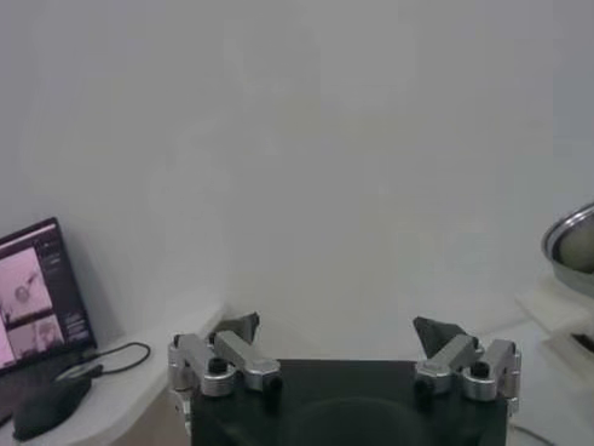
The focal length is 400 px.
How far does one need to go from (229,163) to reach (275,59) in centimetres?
18.7

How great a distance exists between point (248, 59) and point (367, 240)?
36.0 centimetres

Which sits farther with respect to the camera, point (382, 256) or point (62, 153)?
point (62, 153)

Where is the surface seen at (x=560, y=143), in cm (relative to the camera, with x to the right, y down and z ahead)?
(41.8, -12.6, 60.0)

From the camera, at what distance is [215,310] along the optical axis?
2.315 feet

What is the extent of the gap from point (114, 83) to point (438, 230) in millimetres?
615

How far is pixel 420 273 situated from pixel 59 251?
0.646m

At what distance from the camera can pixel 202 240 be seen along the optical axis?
2.389ft

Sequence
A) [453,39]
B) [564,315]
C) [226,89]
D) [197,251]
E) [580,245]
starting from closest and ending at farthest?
[564,315]
[580,245]
[453,39]
[226,89]
[197,251]

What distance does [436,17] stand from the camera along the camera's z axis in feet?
1.983

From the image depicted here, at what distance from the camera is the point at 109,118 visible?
0.723 metres

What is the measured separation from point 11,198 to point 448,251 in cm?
80.9

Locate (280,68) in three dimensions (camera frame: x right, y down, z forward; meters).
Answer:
(-0.027, -0.254, 0.658)

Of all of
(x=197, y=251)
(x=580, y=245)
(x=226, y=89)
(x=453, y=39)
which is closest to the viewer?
(x=580, y=245)

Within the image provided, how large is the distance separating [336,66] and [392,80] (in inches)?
3.66

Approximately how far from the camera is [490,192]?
0.629 meters

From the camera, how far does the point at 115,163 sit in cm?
73.4

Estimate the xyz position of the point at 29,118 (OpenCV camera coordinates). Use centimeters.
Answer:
(-48.4, -19.0, 75.0)

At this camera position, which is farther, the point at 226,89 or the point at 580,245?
the point at 226,89

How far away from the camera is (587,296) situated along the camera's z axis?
0.302 m

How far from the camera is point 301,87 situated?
65.7cm

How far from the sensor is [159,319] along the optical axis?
0.767m

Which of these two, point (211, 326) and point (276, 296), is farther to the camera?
point (276, 296)
